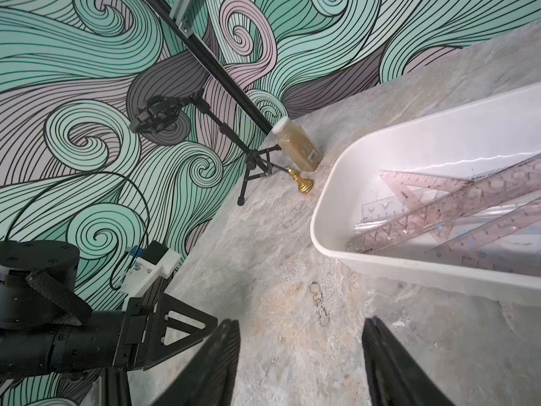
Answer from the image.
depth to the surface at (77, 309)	25.7 cm.
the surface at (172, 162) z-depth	70.2 cm.
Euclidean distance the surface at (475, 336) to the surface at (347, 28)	51.9 cm.
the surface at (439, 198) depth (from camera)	21.9 cm.
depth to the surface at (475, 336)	15.1 cm.
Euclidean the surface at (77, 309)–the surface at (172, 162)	50.1 cm.
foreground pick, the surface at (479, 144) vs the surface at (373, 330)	The surface at (373, 330).
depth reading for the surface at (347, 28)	44.9 cm.
